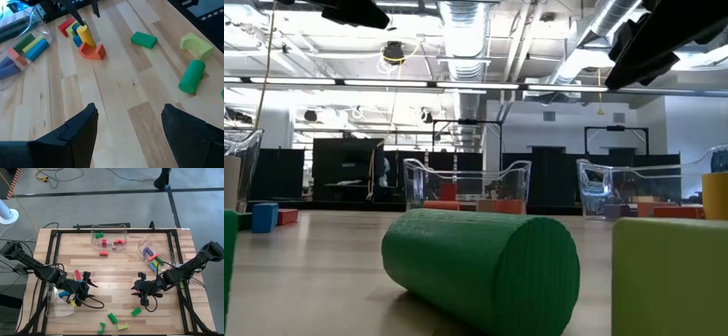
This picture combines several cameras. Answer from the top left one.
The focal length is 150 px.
The distance of the orange arch at <92, 51> from the green block at <144, 39> is about 5 inches.
The distance from the camera to the green block at <144, 39> is 14 inches.
Between the green cylinder at <191, 76> and the yellow-green arch at <195, 45>, the one that lies farther from the camera is the yellow-green arch.
